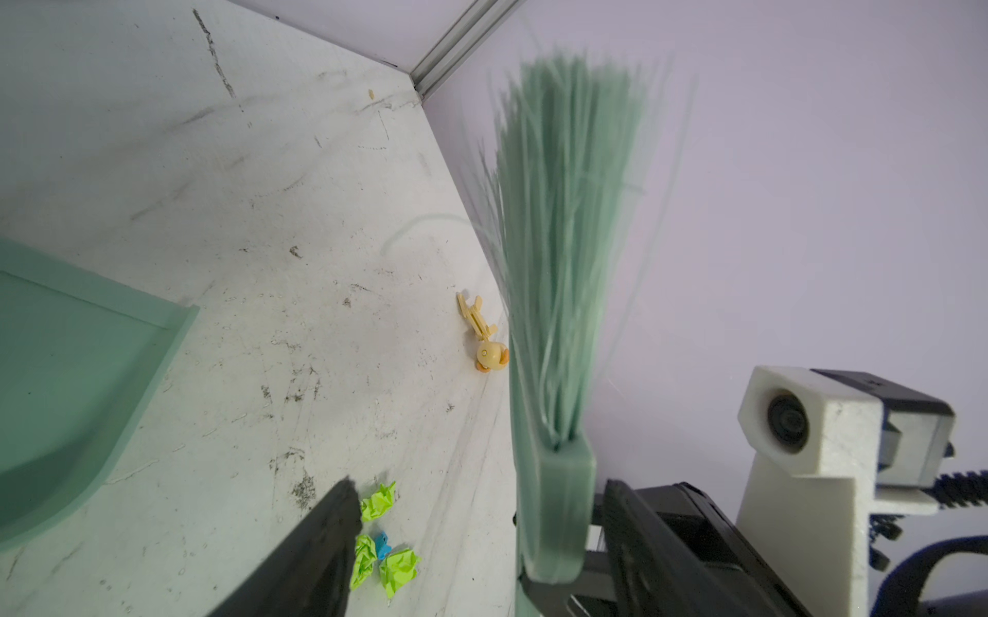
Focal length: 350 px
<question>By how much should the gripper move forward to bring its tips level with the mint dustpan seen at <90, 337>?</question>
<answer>about 95 millimetres</answer>
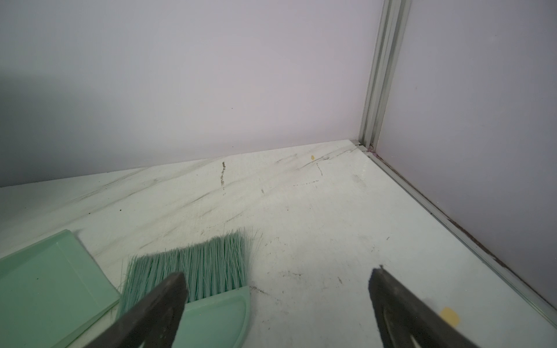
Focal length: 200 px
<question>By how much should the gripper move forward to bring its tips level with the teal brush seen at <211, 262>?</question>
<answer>about 88 millimetres</answer>
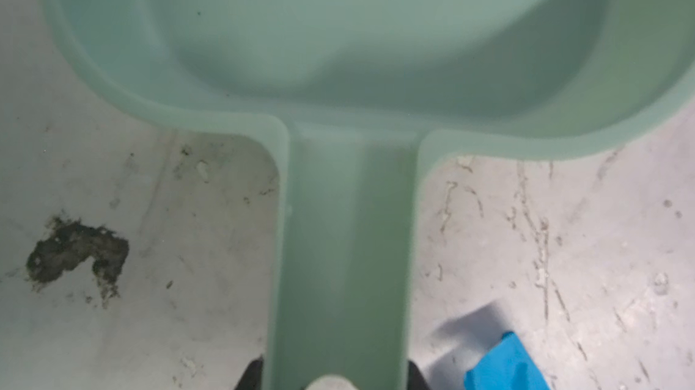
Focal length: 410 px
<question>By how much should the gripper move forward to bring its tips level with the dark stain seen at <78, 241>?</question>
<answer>about 36 millimetres</answer>
